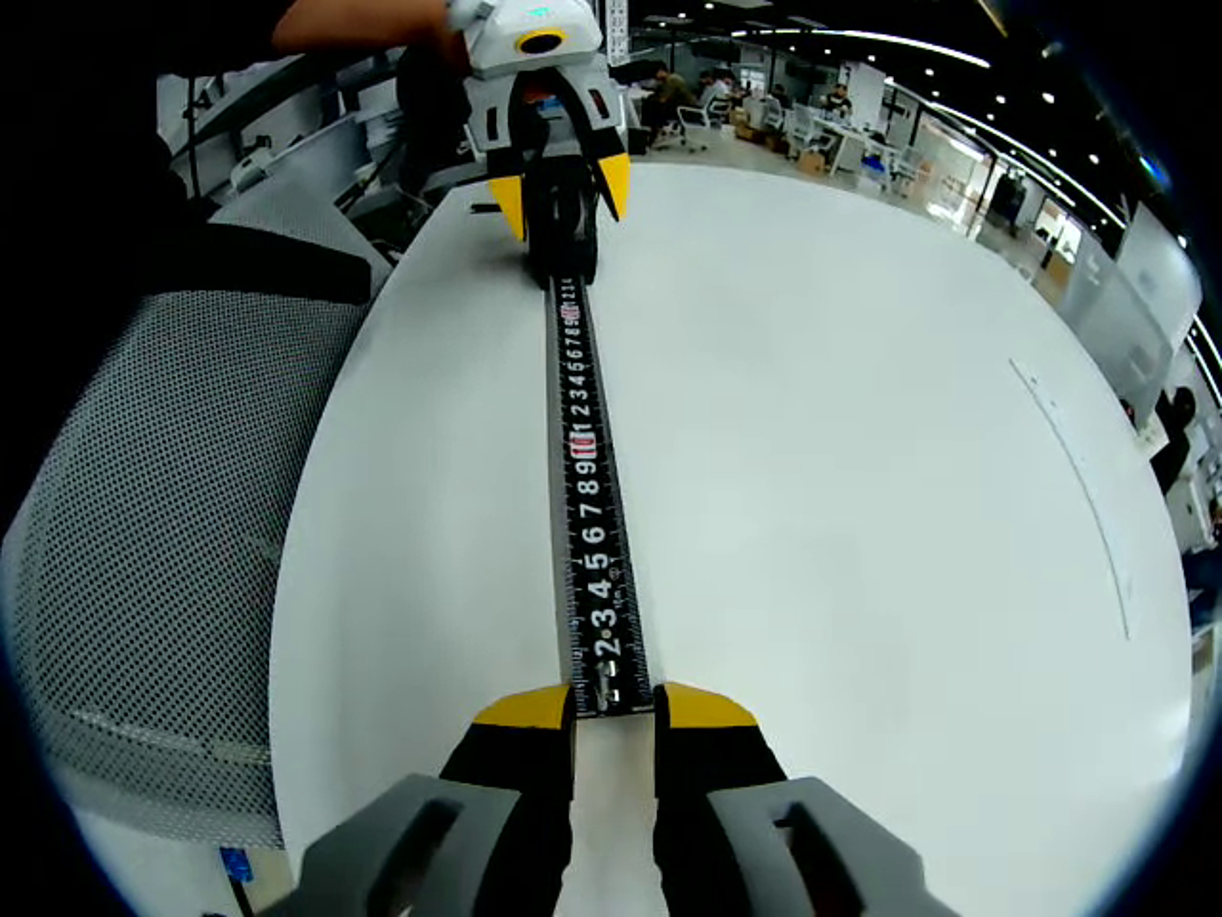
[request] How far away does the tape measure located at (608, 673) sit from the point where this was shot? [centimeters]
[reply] 11.9 centimeters.
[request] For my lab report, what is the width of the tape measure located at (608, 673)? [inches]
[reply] 1.0 inches.
